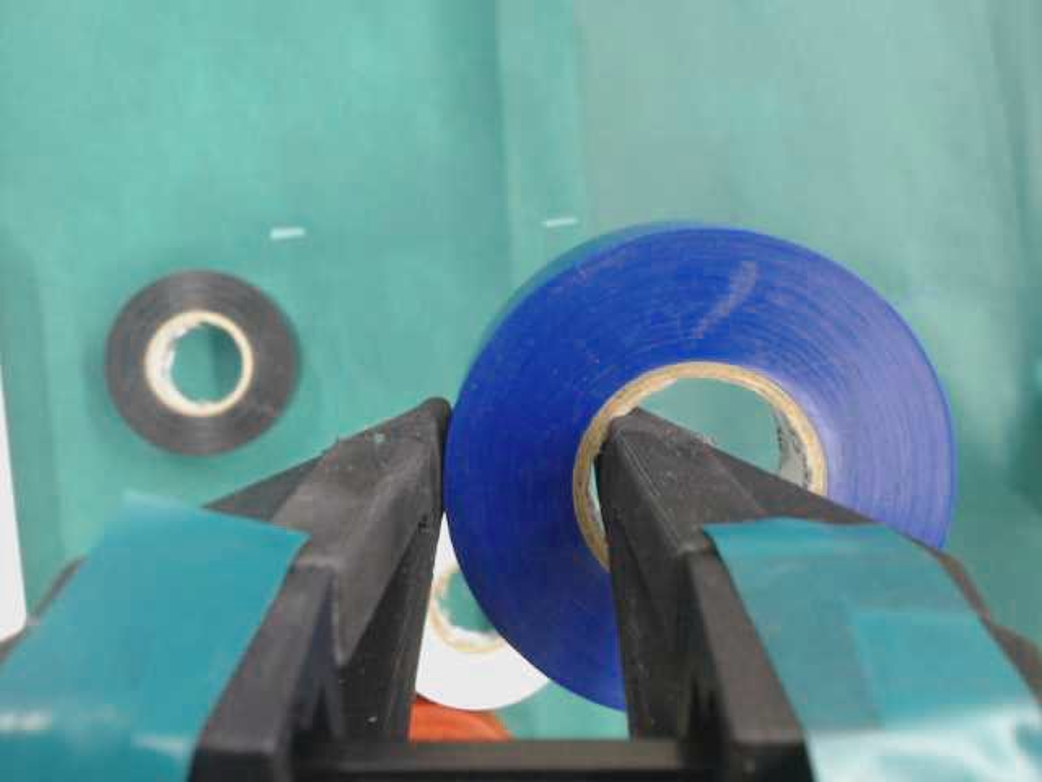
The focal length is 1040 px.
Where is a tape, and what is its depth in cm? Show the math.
Position in the image: (183, 302)
Edge pixels: (116, 404), (283, 320)
Size in pixels = √((283 − 116)² + (404 − 320)²) = 187 px
True size ≈ 7.1 cm
Distance = focal length × true size / size in pixels = 1040 × 7.1 / 187 = 39.5 cm
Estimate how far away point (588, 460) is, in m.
0.147
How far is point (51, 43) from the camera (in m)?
0.393
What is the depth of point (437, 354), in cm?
40.6
